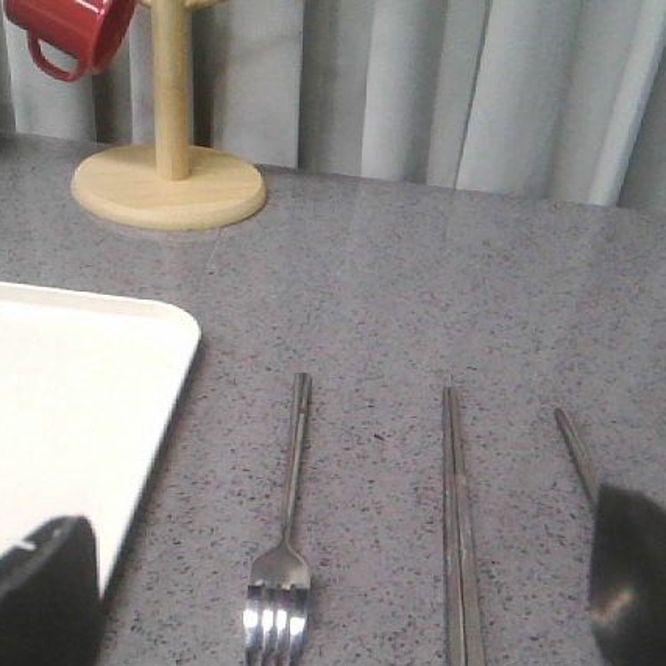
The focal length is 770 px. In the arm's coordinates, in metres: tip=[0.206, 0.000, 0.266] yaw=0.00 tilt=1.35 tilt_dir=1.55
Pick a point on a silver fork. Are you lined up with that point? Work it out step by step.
Silver fork: at (286, 532)
Going straight down, the gripper lands: below the picture
Gap right in the picture ≈ -0.016 m
Gap up in the picture ≈ 0.154 m
Picture right, in the arm's axes = (cos(yaw), sin(yaw)) = (cos(0.00), sin(0.00)) = (1.000, 0.000)
Picture up, in the arm's axes = (-sin(yaw), cos(yaw)) = (0.000, 1.000)
Move = gap right · picture right + gap up · picture up = -0.016 · (1.000, 0.000) + 0.154 · (0.000, 1.000) = (-0.016, 0.154) m
Goal = tip + move = (0.206, 0.000) + (-0.016, 0.154) = (0.190, 0.154) m
Length of the move = √((-0.016)² + 0.154²) = 0.155 m
Lined up (within 0.02 m)? 0.155 ≥ 0.02, so no
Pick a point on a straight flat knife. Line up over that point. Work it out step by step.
Straight flat knife: at (459, 548)
Going straight down, the gripper lands: below the picture
Gap right in the picture ≈ 0.060 m
Gap up in the picture ≈ 0.154 m
Picture right, in the arm's axes = (cos(yaw), sin(yaw)) = (cos(0.00), sin(0.00)) = (1.000, 0.000)
Picture up, in the arm's axes = (-sin(yaw), cos(yaw)) = (0.000, 1.000)
Move = gap right · picture right + gap up · picture up = 0.060 · (1.000, 0.000) + 0.154 · (0.000, 1.000) = (0.060, 0.154) m
Goal = tip + move = (0.206, 0.000) + (0.060, 0.154) = (0.266, 0.154) m
Length of the move = √(0.060² + 0.154²) = 0.165 m
Lined up to begin with (within 0.02 m)? 0.165 ≥ 0.02, so no
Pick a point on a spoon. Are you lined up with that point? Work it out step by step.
Spoon: at (577, 448)
Going straight down, the gripper lands: below the picture
Gap right in the picture ≈ 0.132 m
Gap up in the picture ≈ 0.227 m
Picture right, in the arm's axes = (cos(yaw), sin(yaw)) = (cos(0.00), sin(0.00)) = (1.000, 0.000)
Picture up, in the arm's axes = (-sin(yaw), cos(yaw)) = (0.000, 1.000)
Move = gap right · picture right + gap up · picture up = 0.132 · (1.000, 0.000) + 0.227 · (0.000, 1.000) = (0.132, 0.227) m
Goal = tip + move = (0.206, 0.000) + (0.132, 0.227) = (0.338, 0.227) m
Length of the move = √(0.132² + 0.227²) = 0.263 m
Lined up (within 0.02 m)? 0.263 ≥ 0.02, so no
